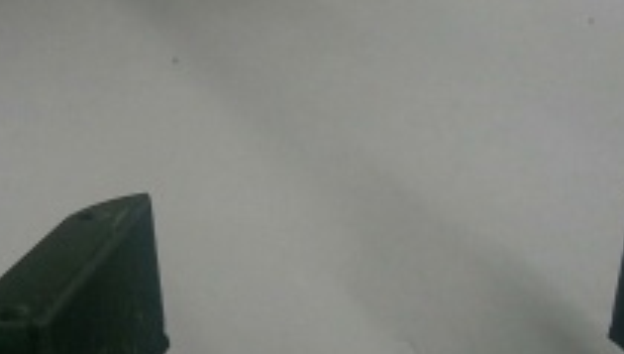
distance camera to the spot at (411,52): 17 cm.
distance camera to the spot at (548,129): 15 cm.
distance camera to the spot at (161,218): 17 cm.
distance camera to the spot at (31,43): 22 cm.
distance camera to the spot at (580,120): 14 cm.
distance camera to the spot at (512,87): 15 cm.
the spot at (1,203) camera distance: 19 cm.
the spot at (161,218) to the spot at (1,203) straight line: 5 cm.
